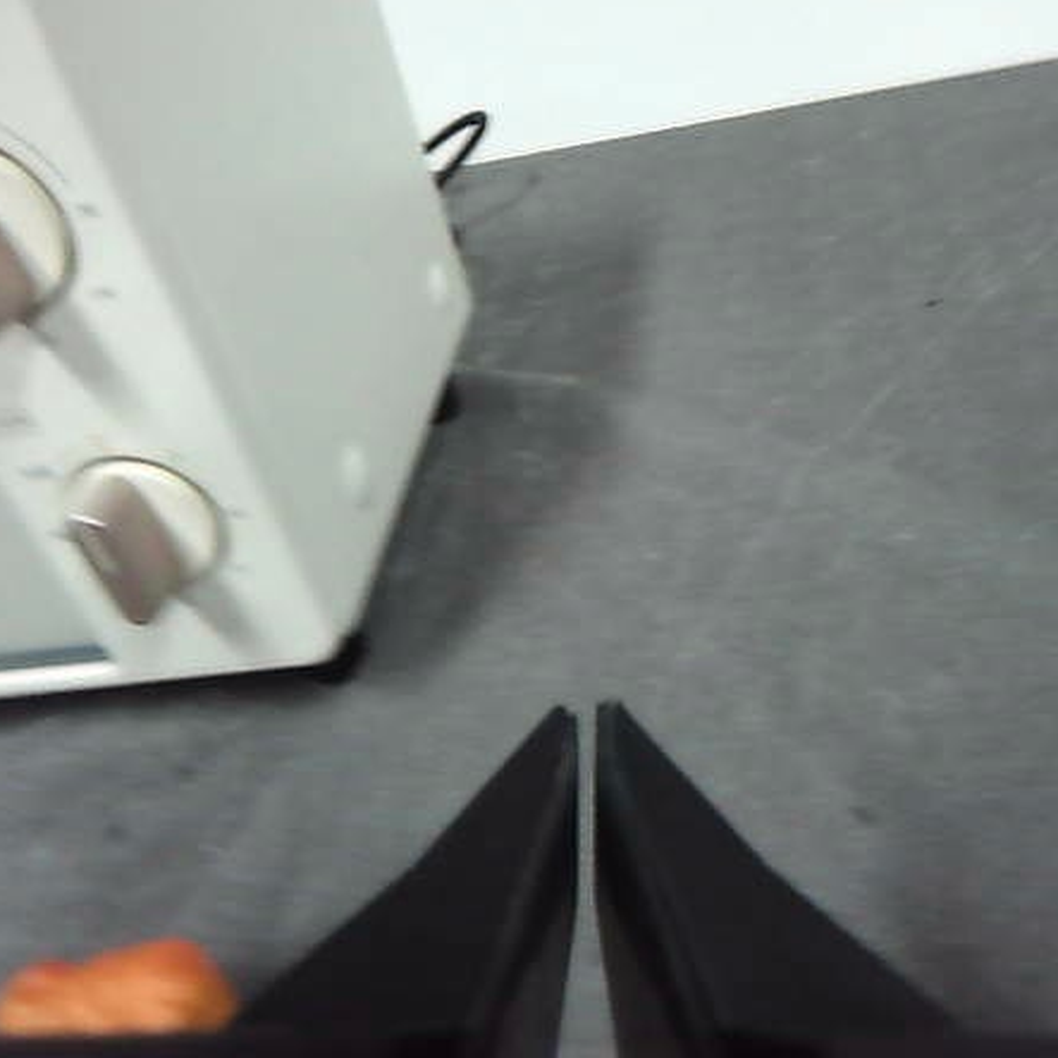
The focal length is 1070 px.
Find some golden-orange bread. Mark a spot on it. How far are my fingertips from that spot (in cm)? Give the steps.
Where the fingertips would meet: at (588, 739), depth ≈ 12.3 cm
Golden-orange bread: at (149, 987), depth ≈ 20.8 cm
Forward = object depth − fingertip depth = 20.8 − 12.3 = 8.5 cm
Right of the fingertips ≈ -8.4 cm
Down from the fingertips ≈ 6.8 cm
Distance = √(forward² + right² + down²) = √(8.5² + (-8.4)² + 6.8²) = 13.7 cm
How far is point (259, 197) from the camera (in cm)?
26.5
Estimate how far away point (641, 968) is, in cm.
9.1
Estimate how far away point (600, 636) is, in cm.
31.0
